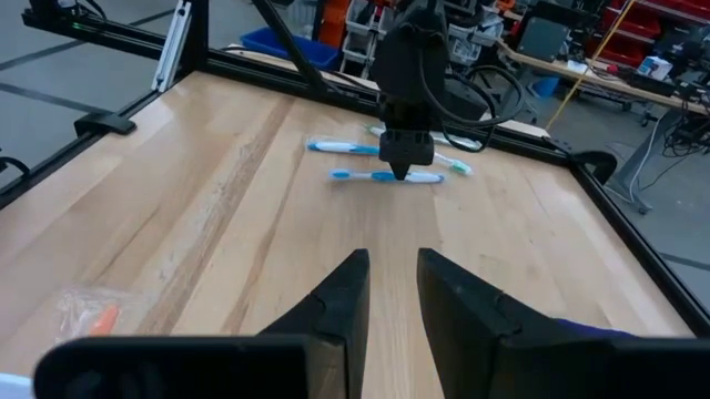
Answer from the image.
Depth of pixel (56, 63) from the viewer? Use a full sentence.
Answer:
The estimated depth of pixel (56, 63) from the camera is 87.6 inches.
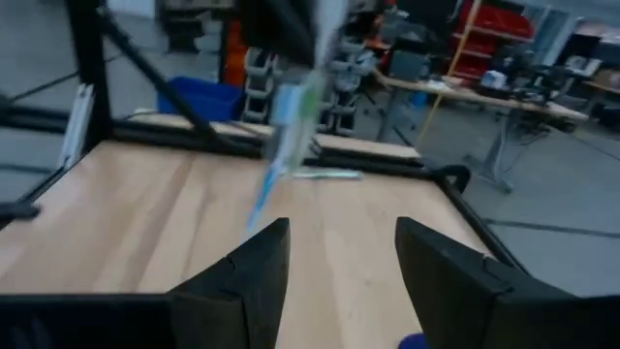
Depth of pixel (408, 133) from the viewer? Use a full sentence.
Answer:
The estimated depth of pixel (408, 133) from the camera is 137.9 inches.
